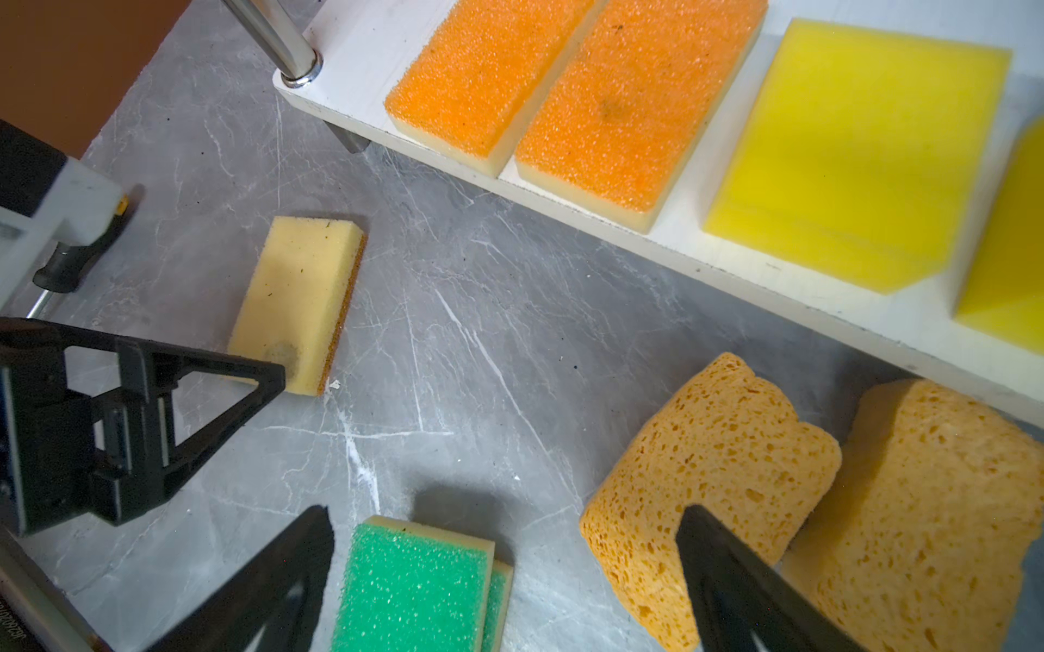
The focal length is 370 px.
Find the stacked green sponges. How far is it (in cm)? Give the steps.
Location: (412, 587)
Endpoints: (344, 581), (506, 612)
Apparent size = sqrt((506 - 344)**2 + (612 - 581)**2) = 165 px
True size ~ 7.9 cm
Depth = focal length * true size / apparent size = 370 * 7.9 / 165 = 17.7 cm
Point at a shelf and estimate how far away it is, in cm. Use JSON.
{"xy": [352, 79], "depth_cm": 23.3}
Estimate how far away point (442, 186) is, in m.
0.276
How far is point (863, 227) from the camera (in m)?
0.124
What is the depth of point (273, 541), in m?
0.080
